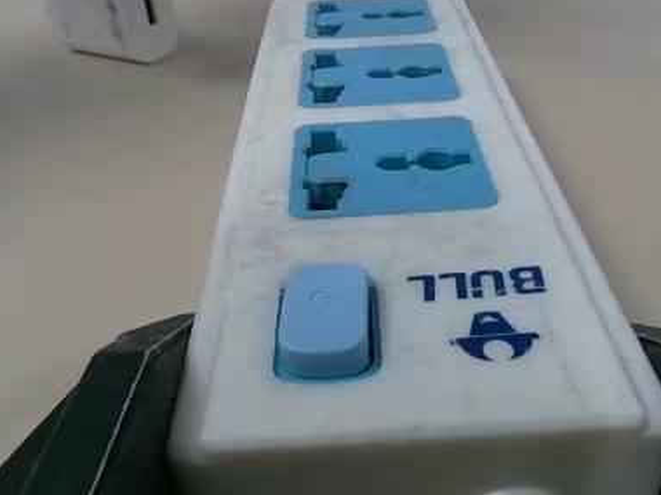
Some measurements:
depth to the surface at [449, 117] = 13.4 centimetres
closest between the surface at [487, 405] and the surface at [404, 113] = The surface at [487, 405]
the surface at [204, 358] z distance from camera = 8.1 centimetres
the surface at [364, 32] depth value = 17.7 centimetres
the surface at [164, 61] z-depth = 27.3 centimetres
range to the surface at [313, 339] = 7.8 centimetres
